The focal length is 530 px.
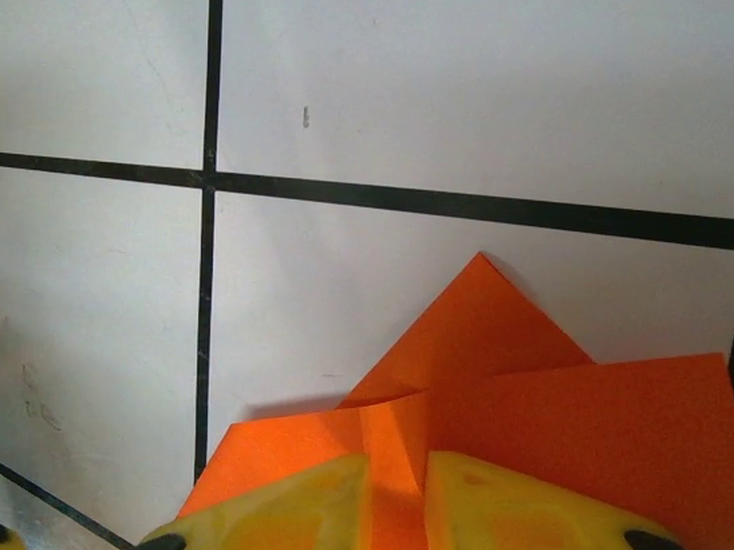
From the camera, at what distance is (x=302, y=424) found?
4.03 inches

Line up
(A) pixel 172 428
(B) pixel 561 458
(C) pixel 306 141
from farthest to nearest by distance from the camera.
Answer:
(A) pixel 172 428, (C) pixel 306 141, (B) pixel 561 458

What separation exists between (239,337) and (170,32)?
67mm

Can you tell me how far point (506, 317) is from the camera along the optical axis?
0.081 metres

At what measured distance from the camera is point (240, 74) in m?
0.107

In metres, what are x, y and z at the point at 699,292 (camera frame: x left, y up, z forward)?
(-0.045, -0.002, 0.069)

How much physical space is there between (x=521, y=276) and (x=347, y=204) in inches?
1.34

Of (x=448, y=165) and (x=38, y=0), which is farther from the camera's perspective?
(x=38, y=0)

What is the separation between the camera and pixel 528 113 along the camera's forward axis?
0.079 metres

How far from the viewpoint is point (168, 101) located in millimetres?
118

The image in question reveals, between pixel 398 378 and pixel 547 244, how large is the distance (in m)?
0.034

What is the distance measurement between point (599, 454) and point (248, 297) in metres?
0.073

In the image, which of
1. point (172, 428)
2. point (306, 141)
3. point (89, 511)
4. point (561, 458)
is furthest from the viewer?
point (89, 511)

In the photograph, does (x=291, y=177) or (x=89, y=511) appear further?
(x=89, y=511)

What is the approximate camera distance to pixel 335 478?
0.079 m

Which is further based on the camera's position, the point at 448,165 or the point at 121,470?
the point at 121,470

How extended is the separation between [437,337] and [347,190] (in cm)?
3.1

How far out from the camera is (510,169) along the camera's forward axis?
0.081 m

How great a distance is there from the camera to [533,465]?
0.251 ft

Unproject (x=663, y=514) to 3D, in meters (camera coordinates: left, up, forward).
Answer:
(-0.040, -0.032, 0.068)

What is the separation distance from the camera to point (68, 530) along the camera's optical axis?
0.521 feet

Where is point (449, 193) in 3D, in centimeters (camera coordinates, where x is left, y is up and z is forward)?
(-1.4, 1.3, 8.6)
